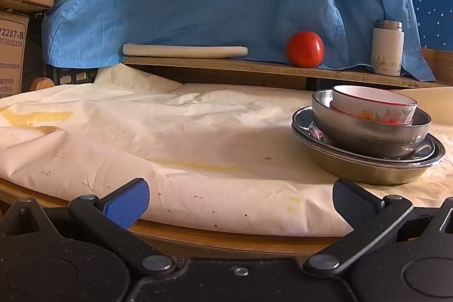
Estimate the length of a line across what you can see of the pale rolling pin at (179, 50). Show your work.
True span ≈ 23.4 cm
Edges: (122, 49), (247, 53)
Apparent span = sqrt((247 - 122)^2 + (53 - 49)^2) = 125 px
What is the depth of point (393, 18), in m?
0.503
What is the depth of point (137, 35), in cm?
49.9
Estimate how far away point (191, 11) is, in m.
0.517
